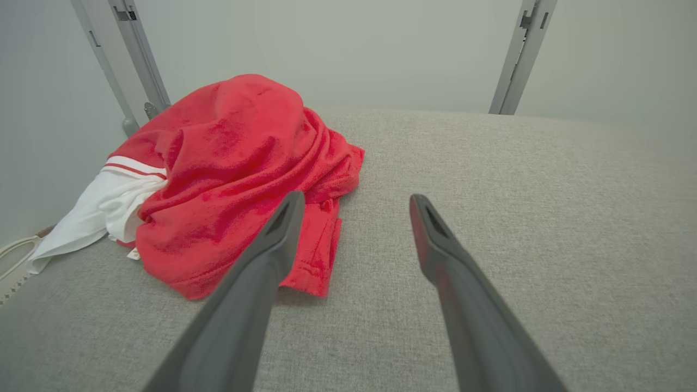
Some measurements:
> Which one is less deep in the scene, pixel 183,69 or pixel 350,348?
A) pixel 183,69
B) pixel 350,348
B
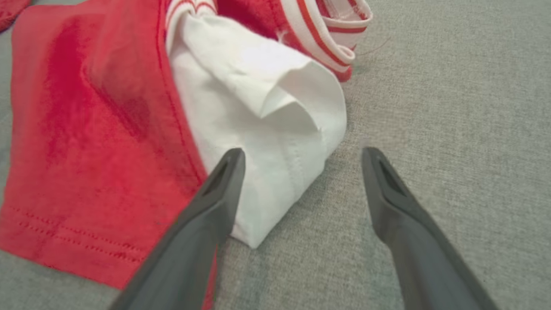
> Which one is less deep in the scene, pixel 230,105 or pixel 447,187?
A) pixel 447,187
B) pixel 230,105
B
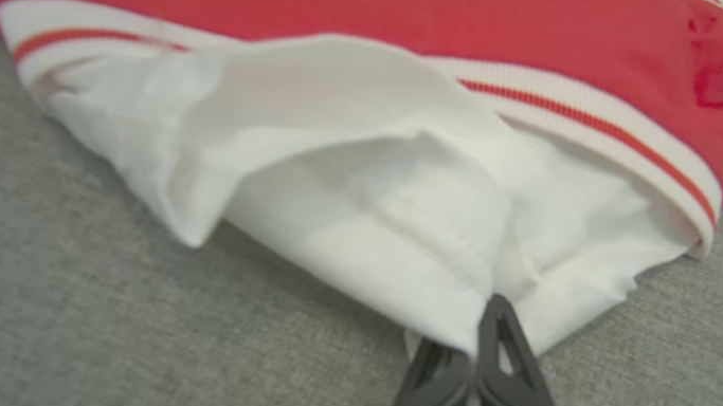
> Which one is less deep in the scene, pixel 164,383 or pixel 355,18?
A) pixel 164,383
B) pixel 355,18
A
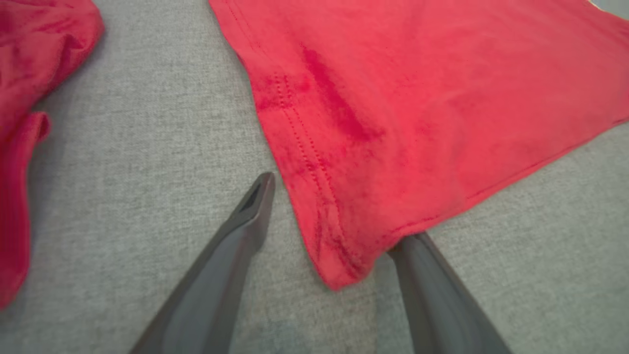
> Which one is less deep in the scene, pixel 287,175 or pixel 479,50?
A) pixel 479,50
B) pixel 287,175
B
